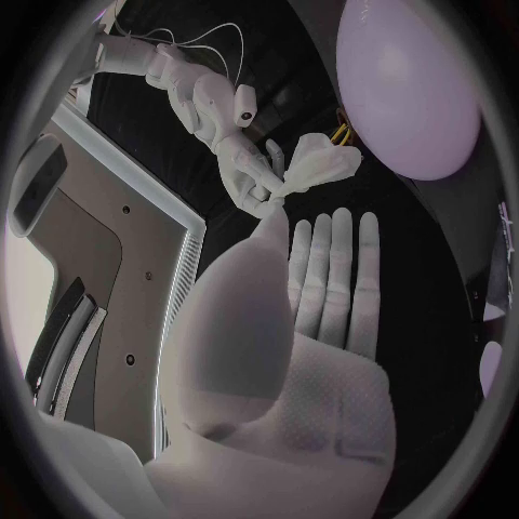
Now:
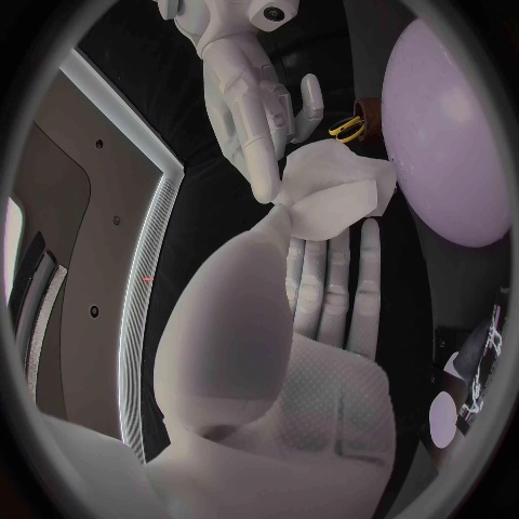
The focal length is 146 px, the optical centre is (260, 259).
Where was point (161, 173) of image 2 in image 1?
[185, 229]
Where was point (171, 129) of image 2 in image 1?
[189, 188]
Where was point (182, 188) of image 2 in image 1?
[205, 240]
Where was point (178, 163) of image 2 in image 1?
[200, 218]
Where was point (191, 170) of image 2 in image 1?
[212, 222]
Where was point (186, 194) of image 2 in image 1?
[210, 244]
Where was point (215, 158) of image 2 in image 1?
[230, 208]
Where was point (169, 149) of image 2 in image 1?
[189, 207]
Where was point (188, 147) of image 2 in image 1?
[206, 202]
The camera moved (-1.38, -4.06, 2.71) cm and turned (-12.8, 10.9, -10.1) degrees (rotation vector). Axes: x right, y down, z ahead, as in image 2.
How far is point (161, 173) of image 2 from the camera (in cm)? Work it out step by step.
In image 1: (185, 229)
Lens distortion: too large to triangulate
Depth ≈ 114.0 cm
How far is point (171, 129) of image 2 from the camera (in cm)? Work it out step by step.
In image 1: (189, 188)
Lens distortion: too large to triangulate
Depth ≈ 102.2 cm
